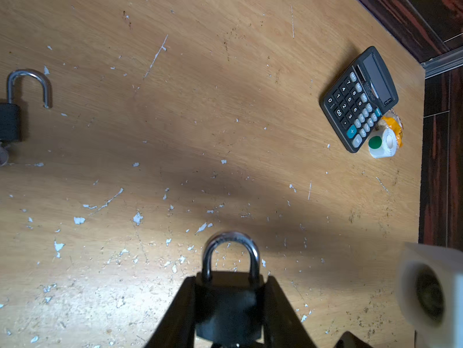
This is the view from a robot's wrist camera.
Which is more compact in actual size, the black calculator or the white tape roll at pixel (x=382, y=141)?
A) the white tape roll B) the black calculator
A
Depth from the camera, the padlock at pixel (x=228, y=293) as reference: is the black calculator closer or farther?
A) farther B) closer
A
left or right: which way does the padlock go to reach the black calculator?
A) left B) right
B
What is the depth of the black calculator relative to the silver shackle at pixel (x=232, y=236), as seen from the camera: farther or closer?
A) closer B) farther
B
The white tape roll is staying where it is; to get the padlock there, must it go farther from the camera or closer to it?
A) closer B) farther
B
